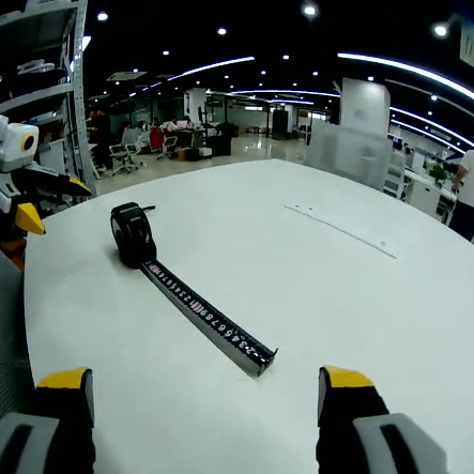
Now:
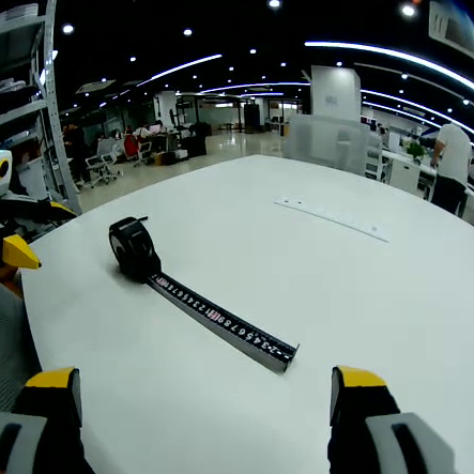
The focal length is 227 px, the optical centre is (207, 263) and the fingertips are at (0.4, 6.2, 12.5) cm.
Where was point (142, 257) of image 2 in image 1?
[139, 243]
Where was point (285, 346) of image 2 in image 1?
[263, 348]
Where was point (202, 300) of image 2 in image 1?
[189, 290]
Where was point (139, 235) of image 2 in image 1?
[137, 221]
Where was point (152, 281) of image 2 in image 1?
[145, 268]
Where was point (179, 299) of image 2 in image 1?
[167, 287]
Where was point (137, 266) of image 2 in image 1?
[133, 251]
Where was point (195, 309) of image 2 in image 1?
[180, 299]
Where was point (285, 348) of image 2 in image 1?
[262, 351]
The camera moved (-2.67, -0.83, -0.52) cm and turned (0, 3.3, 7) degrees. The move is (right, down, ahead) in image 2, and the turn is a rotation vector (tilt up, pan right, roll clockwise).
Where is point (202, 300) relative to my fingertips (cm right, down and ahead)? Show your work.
Match in image 1: (189, 290)
Lens distortion: small
With the camera's turn undone = (189, 290) rotated by (0, -3.3, -7) degrees = (179, 293)
Disparity in x = 179 - 202 = -23 px
Pixels from centre = 179 - 207 = -28 px
Depth = (focal length · move right - pixels from centre · move ahead) / disparity = (227 · (-2.67) - (-28) · (-0.52)) / (-23) = (-606.09 - 14.56) / (-23) = -620.65 / (-23) = 27.0 cm
Right of the camera = (x - centre x) · depth / focal length = (202 - 207) · 27.0 / 227 = -0.6 cm
Down from the camera = (y - centre y) · depth / focal length = (300 - 263) · 27.0 / 227 = 4.4 cm
Offset = (right, down, depth) - fingertips = (-0.6, 4.4, 27.0) - (0.4, 6.2, 12.5) = (-1.0, -1.8, 14.5) cm
Between the fingers? no
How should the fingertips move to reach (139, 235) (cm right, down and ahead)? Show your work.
Match in image 1: (137, 221)
Lens distortion: small
With the camera's turn undone = (137, 221) rotated by (0, -3.3, -7) degrees = (118, 230)
Disparity in x = 118 - 139 = -21 px
Pixels from centre = 118 - 207 = -89 px
Depth = (focal length · move right - pixels from centre · move ahead) / disparity = (227 · (-2.67) - (-89) · (-0.52)) / (-21) = (-606.09 - 46.28) / (-21) = -652.37 / (-21) = 31.1 cm
Right of the camera ≈ -9.7 cm
Down from the camera ≈ -3.9 cm
Offset = (right, down, depth) - fingertips = (-9.7, -3.9, 31.1) - (0.4, 6.2, 12.5) = (-10.1, -10.1, 18.6) cm
Between the fingers? no
